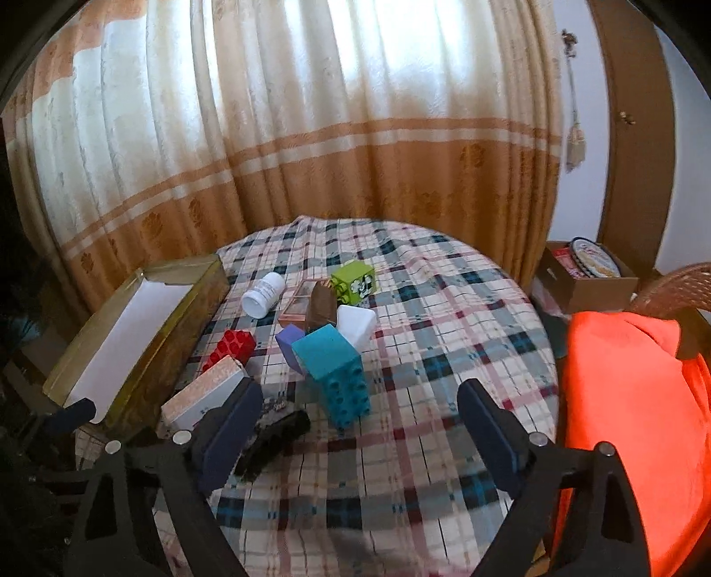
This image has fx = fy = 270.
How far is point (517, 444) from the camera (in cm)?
6.4
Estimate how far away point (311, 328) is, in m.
0.204
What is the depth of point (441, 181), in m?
0.670
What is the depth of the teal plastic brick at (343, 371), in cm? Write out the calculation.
Actual size: about 3.1 cm
Opposite edges: (315, 386), (362, 362)
Size in the image = sqrt((362 - 315)^2 + (386 - 362)^2) = 53 px
Depth = focal length * actual size / size in the image = 270 * 3.1 / 53 = 15.8 cm
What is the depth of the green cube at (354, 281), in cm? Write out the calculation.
Actual size: about 4.4 cm
Opposite edges: (346, 264), (362, 299)
Size in the image = sqrt((362 - 346)^2 + (299 - 264)^2) = 38 px
Depth = focal length * actual size / size in the image = 270 * 4.4 / 38 = 31.3 cm
